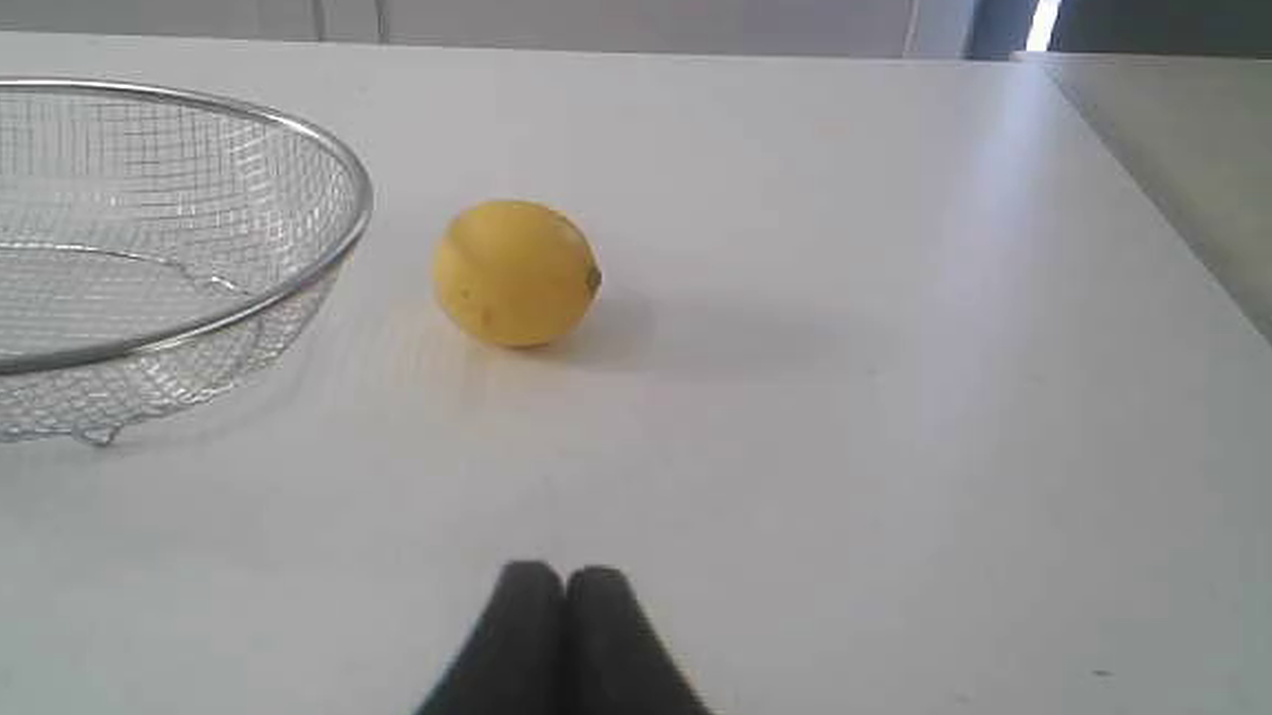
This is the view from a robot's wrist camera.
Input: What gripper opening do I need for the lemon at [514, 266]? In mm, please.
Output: Around 63 mm across.
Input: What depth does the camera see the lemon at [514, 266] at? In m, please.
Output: About 0.417 m.
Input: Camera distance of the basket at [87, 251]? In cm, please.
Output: Its depth is about 48.7 cm.
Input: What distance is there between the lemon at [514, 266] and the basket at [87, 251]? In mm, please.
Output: My estimate is 205 mm.
